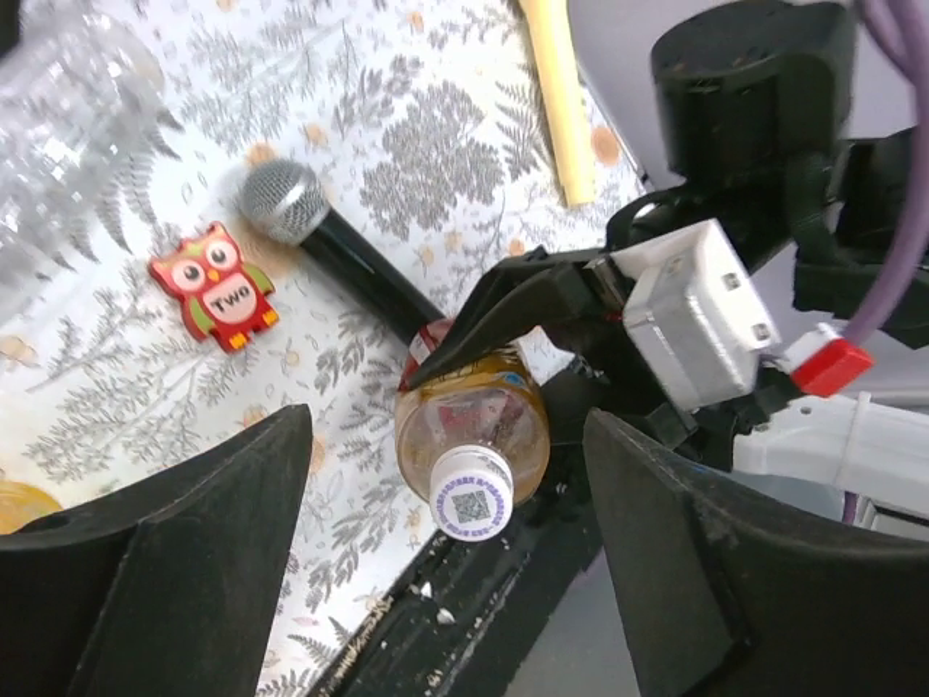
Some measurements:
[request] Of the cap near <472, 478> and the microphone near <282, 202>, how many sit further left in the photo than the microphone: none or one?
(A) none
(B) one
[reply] A
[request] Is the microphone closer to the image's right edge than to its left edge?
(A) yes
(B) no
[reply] B
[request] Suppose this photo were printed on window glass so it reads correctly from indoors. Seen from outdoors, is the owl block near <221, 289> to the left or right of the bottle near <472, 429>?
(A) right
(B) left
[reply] A
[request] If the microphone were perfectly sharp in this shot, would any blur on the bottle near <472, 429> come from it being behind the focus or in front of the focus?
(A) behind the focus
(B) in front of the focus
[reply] B
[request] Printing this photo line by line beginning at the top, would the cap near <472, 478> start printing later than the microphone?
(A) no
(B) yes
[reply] B
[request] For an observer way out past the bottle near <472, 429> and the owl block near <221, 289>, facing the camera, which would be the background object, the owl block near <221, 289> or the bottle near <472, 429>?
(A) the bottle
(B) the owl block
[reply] A
